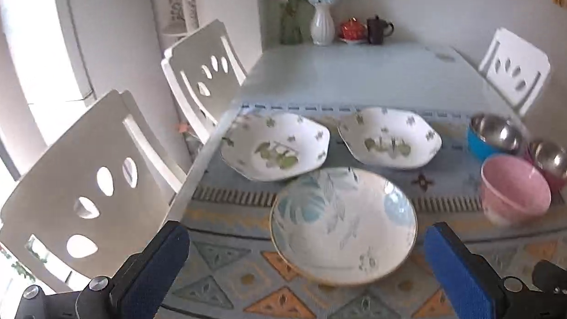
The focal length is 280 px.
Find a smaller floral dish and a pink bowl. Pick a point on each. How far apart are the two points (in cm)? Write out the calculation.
Smaller floral dish: pixel (273, 147), depth ~ 52.2 cm
Pink bowl: pixel (515, 193), depth ~ 38.5 cm
Offset in the image plane ~ 43.1 cm
Depth offset = 52.2 - 38.5 = 13.7 cm
Straight-line distance = sqrt(offset in the image plane**2 + depth offset**2) = sqrt(43.1**2 + 13.7**2) = 45.2 cm
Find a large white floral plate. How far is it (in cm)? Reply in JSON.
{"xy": [344, 226], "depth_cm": 37.6}
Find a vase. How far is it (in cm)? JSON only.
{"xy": [321, 27], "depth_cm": 98.5}
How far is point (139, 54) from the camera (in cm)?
102.8
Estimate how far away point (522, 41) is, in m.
0.69
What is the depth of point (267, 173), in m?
0.47
